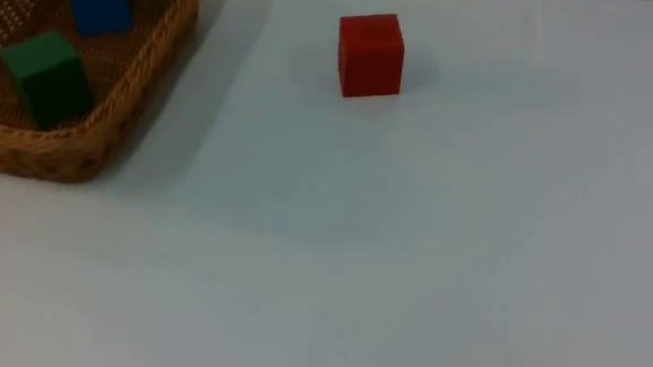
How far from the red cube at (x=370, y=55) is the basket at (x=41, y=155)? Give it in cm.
27.1 cm.

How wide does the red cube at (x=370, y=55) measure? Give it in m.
0.054 m.

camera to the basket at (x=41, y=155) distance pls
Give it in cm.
49.0 cm.

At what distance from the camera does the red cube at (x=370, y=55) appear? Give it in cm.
57.1 cm.

